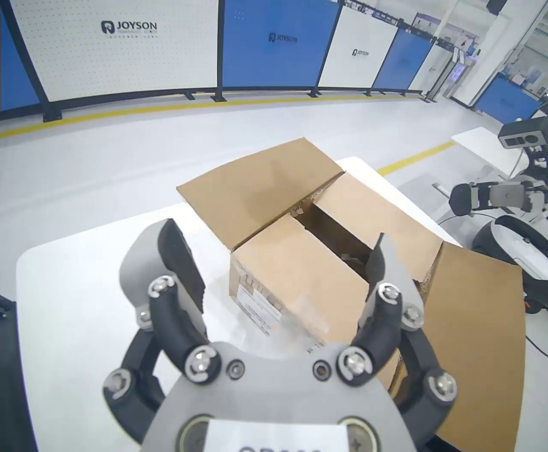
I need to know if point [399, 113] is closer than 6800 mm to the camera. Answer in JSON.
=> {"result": true}
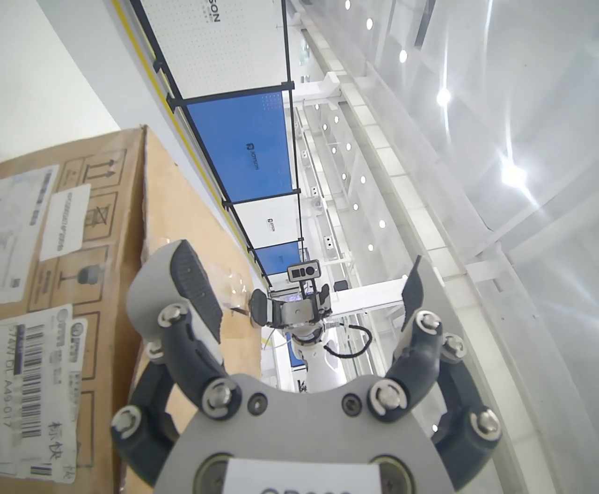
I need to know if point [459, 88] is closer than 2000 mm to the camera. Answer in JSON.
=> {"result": false}
